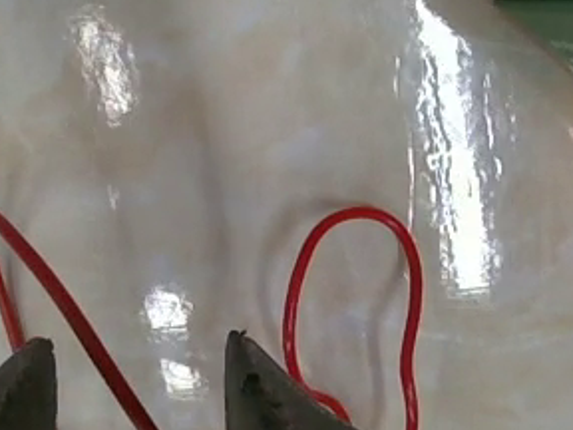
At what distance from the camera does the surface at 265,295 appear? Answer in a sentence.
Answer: Measured from the camera, the surface at 265,295 is 19.5 cm away.
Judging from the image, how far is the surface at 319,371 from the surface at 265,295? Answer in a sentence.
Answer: The real-world distance between the surface at 319,371 and the surface at 265,295 is approximately 2.5 cm.
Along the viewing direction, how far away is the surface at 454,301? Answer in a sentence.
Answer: From the look of it, the surface at 454,301 is 19.7 cm from the camera.
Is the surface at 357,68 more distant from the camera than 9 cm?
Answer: Yes
